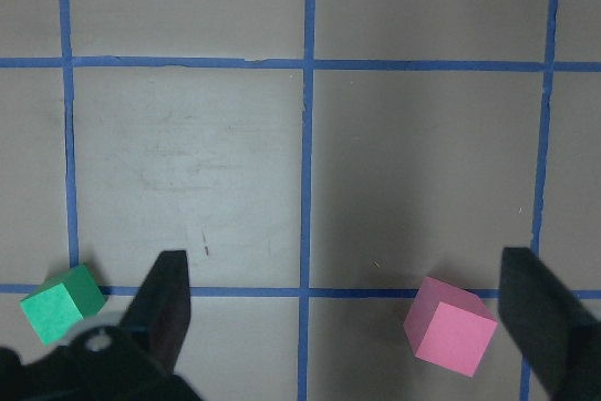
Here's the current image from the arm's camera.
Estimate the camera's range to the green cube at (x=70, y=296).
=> 48.3cm
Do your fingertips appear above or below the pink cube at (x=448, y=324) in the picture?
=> above
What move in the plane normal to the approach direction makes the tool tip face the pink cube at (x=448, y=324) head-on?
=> right: 11.4cm, down: 20.0cm
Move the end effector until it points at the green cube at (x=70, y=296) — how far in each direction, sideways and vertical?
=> left: 23.9cm, down: 17.7cm
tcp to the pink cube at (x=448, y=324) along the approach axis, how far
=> 28.8cm
